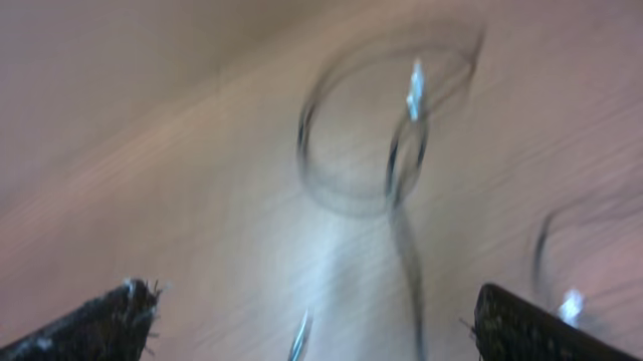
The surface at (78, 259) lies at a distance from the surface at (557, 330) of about 18.1 in.
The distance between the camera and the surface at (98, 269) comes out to 14.6 in.
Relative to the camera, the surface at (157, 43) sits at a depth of 12.7 in.
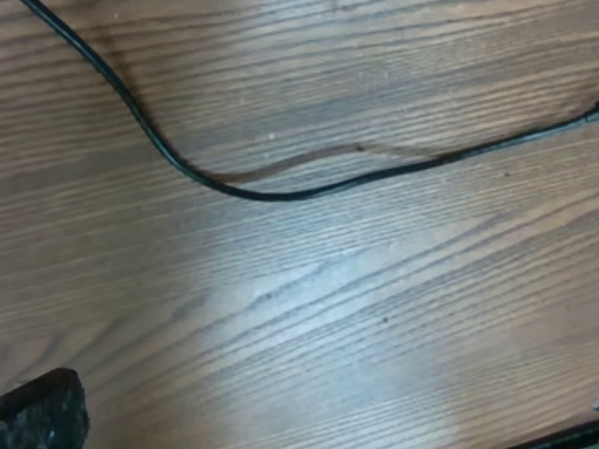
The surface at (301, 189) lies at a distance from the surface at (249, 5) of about 3.7 in.
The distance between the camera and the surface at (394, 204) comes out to 11.7 in.
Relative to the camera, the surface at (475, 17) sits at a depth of 10.0 in.
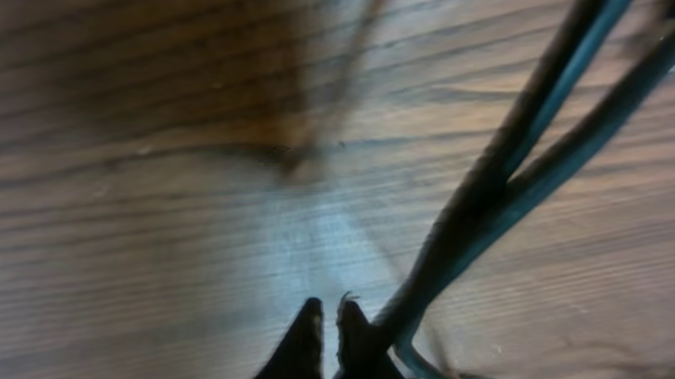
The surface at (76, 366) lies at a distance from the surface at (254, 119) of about 5.0 in.
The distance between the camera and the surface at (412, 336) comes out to 6.3 in.
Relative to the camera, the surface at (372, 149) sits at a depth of 4.4 in.
